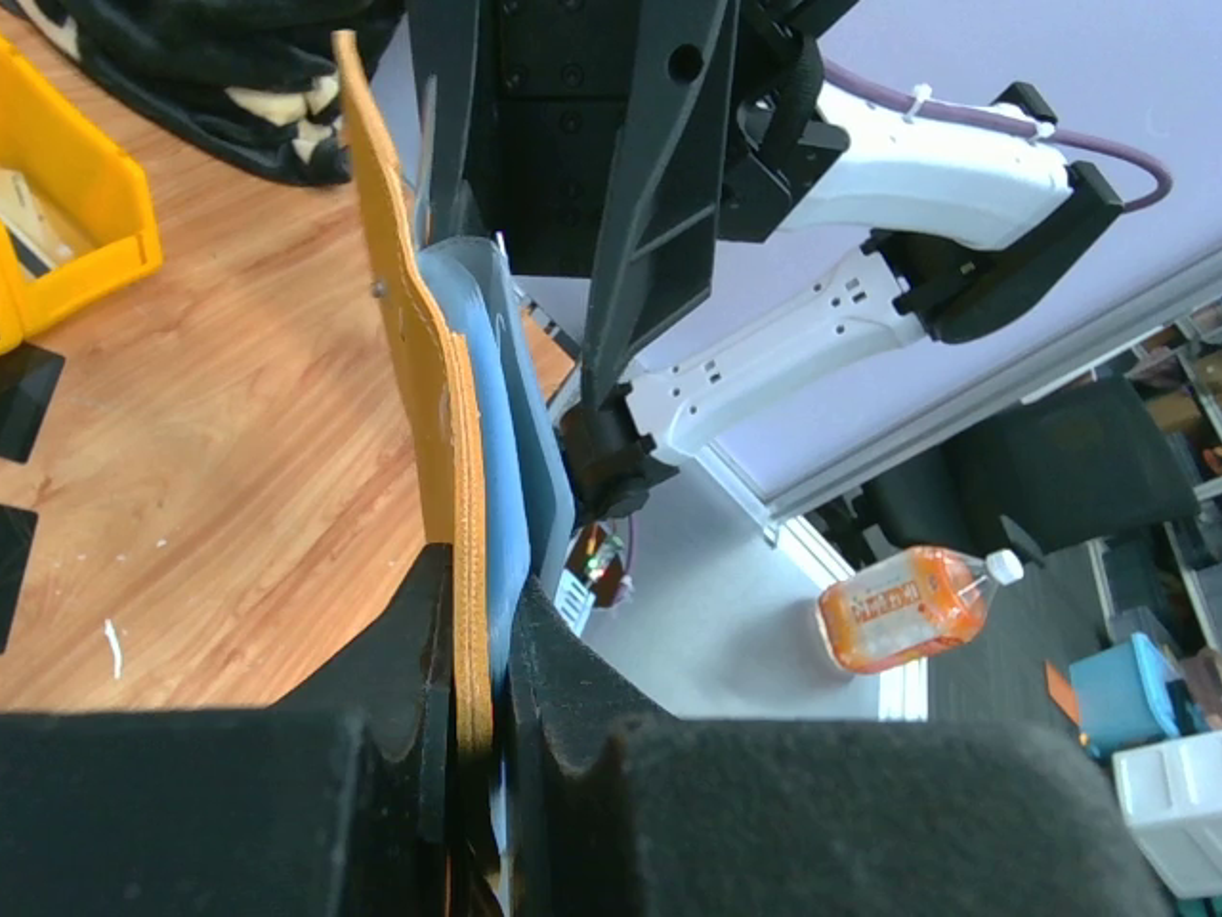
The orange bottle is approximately 10.3cm in width.
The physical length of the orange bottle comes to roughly 19.9cm.
